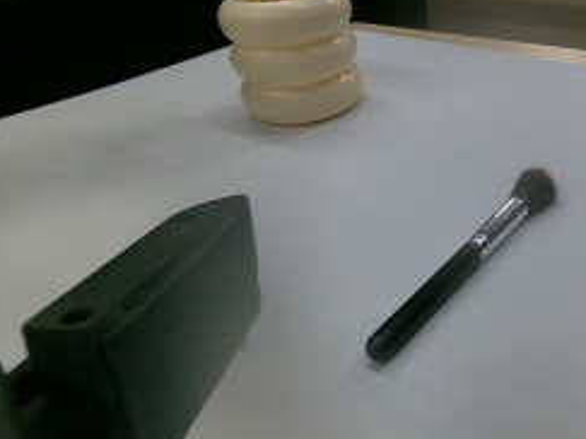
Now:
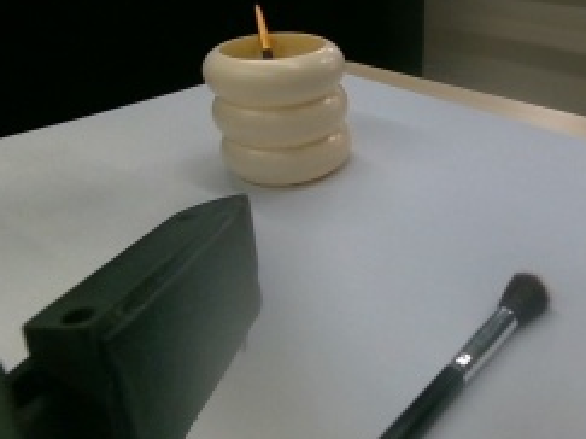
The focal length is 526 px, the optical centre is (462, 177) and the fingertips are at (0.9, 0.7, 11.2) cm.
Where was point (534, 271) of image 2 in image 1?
[543, 166]
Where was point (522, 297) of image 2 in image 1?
[532, 188]
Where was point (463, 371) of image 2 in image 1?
[480, 248]
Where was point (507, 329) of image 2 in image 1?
[519, 215]
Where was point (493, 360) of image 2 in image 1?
[507, 241]
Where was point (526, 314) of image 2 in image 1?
[536, 204]
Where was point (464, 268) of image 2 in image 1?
[476, 174]
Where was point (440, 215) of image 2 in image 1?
[451, 135]
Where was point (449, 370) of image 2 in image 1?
[467, 248]
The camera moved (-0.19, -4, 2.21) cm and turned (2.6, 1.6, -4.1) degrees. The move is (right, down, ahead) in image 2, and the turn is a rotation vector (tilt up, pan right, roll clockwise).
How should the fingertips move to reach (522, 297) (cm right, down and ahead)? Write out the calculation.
Match in image 1: (532, 188)
Lens distortion: small
Without the rotation = (532, 188) rotated by (-2.6, -1.6, 4.1) degrees = (515, 216)
Disparity in y = 216 − 297 = -81 px
Pixels from centre = 216 − 177 = 39 px
Depth = (focal length × move down − pixels from centre × move ahead) / disparity = (526 × (-4) − 39 × 2.21) / (-81) = (-2104 − 86.19) / (-81) = -2190.19 / (-81) = 27.0 cm
Right of the camera = (x − centre x) × depth / focal length = (522 − 462) × 27.0 / 526 = 3.1 cm
Down from the camera = (y − centre y) × depth / focal length = (297 − 177) × 27.0 / 526 = 6.2 cm
From the fingertips = (right, down, depth) − fingertips = (3.1, 6.2, 27.0) − (0.9, 0.7, 11.2) = (2.2, 5.5, 15.8) cm
Is that point where the fingertips would close? no
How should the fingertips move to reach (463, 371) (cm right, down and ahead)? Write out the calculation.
Match in image 1: (480, 248)
Lens distortion: small
Without the rotation = (480, 248) rotated by (-2.6, -1.6, 4.1) degrees = (459, 273)
Disparity in y = 273 − 371 = -98 px
Pixels from centre = 273 − 177 = 96 px
Depth = (focal length × move down − pixels from centre × move ahead) / disparity = (526 × (-4) − 96 × 2.21) / (-98) = (-2104 − 212.16) / (-98) = -2316.16 / (-98) = 23.6 cm
Right of the camera = (x − centre x) × depth / focal length = (463 − 462) × 23.6 / 526 = 0.0 cm
Down from the camera = (y − centre y) × depth / focal length = (371 − 177) × 23.6 / 526 = 8.7 cm
From the fingertips = (right, down, depth) − fingertips = (0.0, 8.7, 23.6) − (0.9, 0.7, 11.2) = (-0.9, 8.0, 12.4) cm
Is that point where the fingertips would close? no
